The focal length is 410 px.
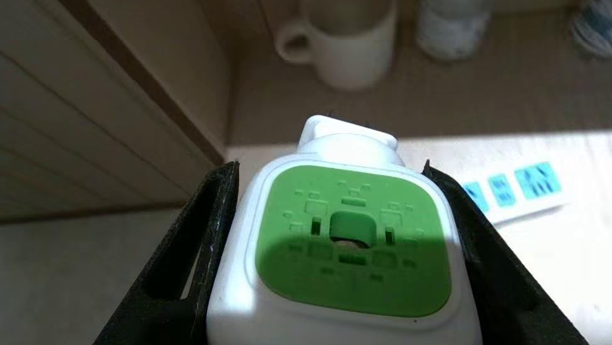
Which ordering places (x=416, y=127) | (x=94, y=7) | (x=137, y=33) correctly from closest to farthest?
(x=94, y=7)
(x=137, y=33)
(x=416, y=127)

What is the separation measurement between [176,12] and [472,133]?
32.2 centimetres

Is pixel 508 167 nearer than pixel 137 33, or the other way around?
pixel 137 33

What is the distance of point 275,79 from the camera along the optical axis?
0.503 metres

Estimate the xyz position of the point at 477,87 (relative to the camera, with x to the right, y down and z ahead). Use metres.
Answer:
(0.188, -0.093, 0.459)

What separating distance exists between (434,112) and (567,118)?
0.436 ft

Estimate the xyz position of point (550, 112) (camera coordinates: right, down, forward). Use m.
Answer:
(0.256, -0.063, 0.437)

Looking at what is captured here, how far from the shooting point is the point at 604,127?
1.386 feet

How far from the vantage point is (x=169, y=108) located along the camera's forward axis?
35.4cm

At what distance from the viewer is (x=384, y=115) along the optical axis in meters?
0.465

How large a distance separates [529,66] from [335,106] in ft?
0.704

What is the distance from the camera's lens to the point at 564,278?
382 mm

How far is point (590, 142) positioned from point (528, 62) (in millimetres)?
107

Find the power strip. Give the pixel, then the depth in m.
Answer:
[511, 189], 0.399 m

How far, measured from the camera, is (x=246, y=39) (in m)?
0.523

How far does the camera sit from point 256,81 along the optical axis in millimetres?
506

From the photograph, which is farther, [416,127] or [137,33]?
[416,127]

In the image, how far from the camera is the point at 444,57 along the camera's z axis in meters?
0.455
